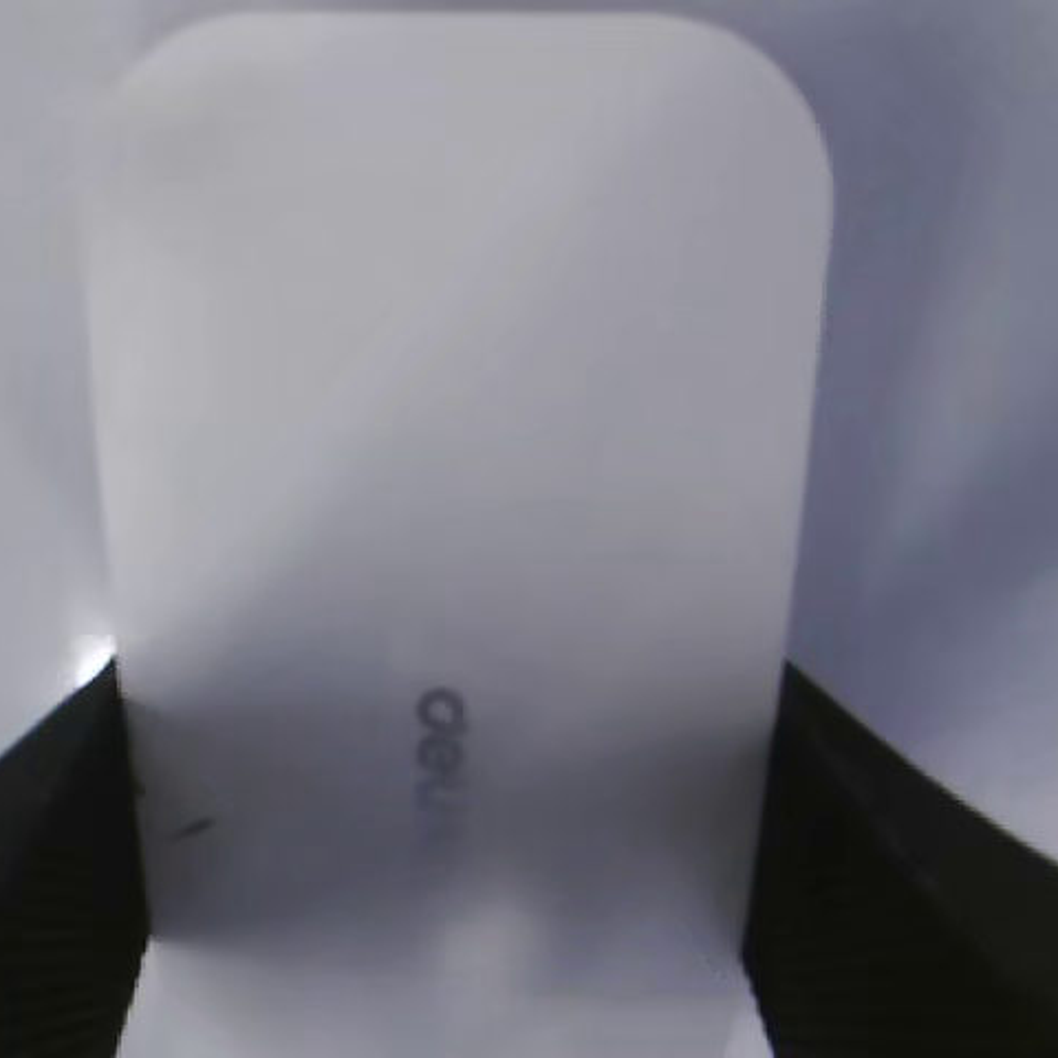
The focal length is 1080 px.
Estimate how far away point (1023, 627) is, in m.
0.123
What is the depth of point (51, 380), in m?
0.124
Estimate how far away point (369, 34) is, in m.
0.088
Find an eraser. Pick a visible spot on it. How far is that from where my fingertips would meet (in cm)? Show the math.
Where the fingertips would meet: at (440, 715), depth: about 12.1 cm
Eraser: at (459, 395), depth: about 9.4 cm
Forward = object depth - fingertip depth = 9.4 - 12.1 = -2.7 cm
Right of the fingertips: about 0.2 cm
Down from the fingertips: about -3.4 cm
Total distance = sqrt(forward^2 + right^2 + down^2) = sqrt((-2.7)^2 + 0.2^2 + (-3.4)^2) = 4.3 cm
